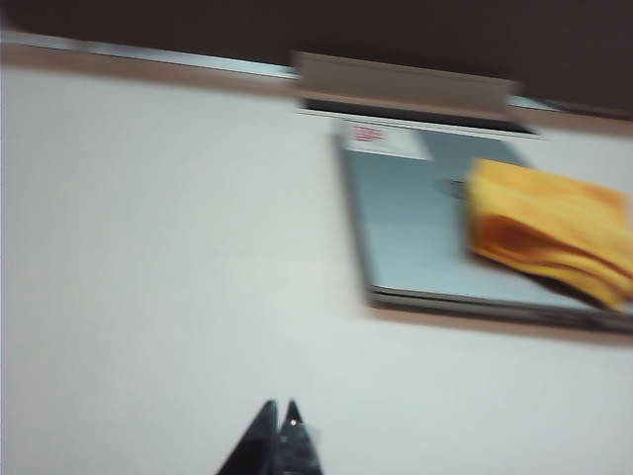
In order to align with the laptop at (406,173), should the arm translate left or right?
Answer:
Right
Give the horizontal offset in the image from the fingertips to the yellow rag at (548,225).
Answer:
Right by 0.18 metres
How far in front of the tool tip does the yellow rag at (548,225) sit along the gripper's pointing direction, ignoring sideways offset?
Answer:
Approximately 0.25 metres
